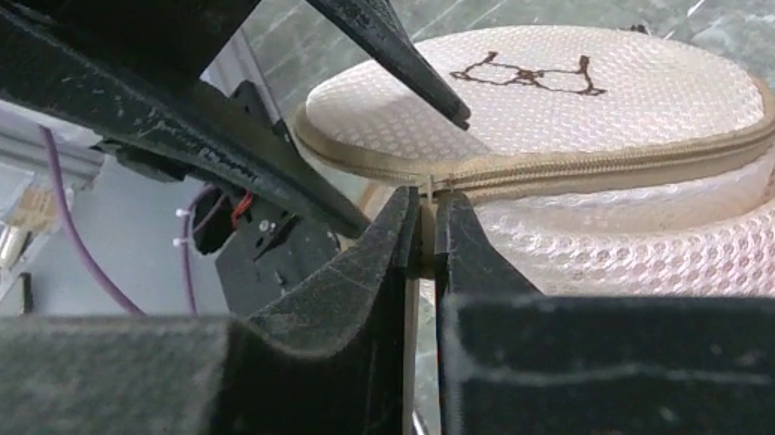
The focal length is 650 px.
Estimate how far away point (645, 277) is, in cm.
15.5
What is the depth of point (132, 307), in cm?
64.0
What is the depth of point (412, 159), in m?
0.161
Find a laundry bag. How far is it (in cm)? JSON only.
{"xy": [651, 186], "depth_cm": 16.3}
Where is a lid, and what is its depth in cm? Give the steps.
Location: (608, 108)
Edge pixels: (294, 123), (773, 97)
Size in pixels = sqrt((773 - 294)^2 + (123 - 97)^2) = 480 px
Physical size: about 14.1 cm
Depth = focal length * physical size / size in pixels = 650 * 14.1 / 480 = 19.1 cm
